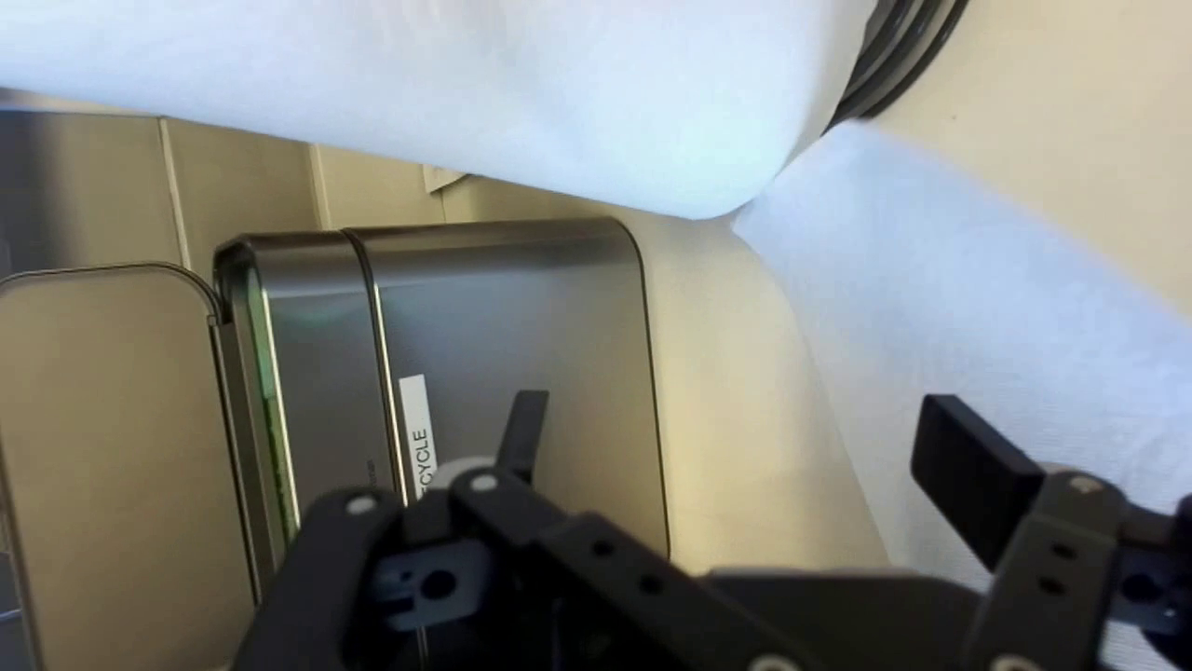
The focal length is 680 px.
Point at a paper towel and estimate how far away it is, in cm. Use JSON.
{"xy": [954, 301], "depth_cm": 27.6}
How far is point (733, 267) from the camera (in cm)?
36.1
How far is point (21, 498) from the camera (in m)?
0.348
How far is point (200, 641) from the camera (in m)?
0.392
